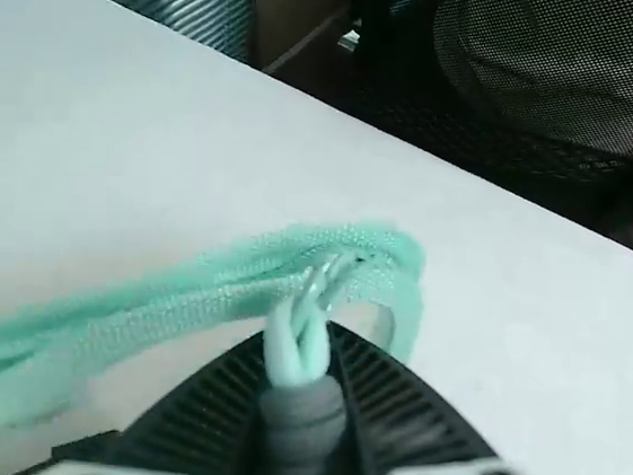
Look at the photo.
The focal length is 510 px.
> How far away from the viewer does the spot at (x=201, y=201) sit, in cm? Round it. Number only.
38
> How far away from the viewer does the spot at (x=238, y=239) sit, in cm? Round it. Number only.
36
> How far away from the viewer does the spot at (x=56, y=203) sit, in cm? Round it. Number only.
36
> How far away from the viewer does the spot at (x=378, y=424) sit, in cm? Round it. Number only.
10
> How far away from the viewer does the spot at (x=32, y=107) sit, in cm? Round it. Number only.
41
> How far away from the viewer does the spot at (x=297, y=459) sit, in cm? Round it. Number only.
10
